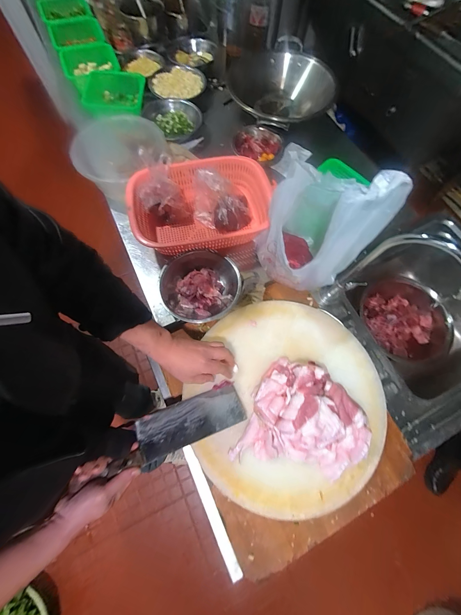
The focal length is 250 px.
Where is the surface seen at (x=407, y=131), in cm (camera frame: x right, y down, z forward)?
(111.9, -110.9, 159.9)

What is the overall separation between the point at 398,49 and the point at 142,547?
2.710 metres

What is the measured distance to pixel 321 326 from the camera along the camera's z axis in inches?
23.32

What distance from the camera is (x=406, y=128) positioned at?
1575 mm

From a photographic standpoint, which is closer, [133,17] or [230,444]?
[230,444]

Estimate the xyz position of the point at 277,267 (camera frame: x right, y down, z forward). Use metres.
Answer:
(0.102, -0.087, 0.555)

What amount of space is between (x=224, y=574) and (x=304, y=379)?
126.5 centimetres

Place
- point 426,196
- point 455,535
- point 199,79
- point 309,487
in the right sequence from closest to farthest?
point 309,487
point 199,79
point 455,535
point 426,196

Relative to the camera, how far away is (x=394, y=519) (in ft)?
3.912

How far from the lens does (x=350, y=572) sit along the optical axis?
110.0 centimetres

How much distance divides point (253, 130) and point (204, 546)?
169.7 cm

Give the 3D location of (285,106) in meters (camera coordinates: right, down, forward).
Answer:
(0.199, -0.733, 0.921)

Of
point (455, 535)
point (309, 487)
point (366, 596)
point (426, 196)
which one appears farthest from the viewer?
point (426, 196)

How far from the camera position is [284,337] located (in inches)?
22.79

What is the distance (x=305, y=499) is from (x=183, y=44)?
58.09 inches

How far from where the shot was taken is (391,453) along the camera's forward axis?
53.6 cm

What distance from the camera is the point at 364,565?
1.118 meters

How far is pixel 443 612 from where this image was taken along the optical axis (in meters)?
1.049

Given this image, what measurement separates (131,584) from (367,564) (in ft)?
3.454

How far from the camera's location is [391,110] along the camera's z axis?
1.494 m

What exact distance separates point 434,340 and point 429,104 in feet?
4.702
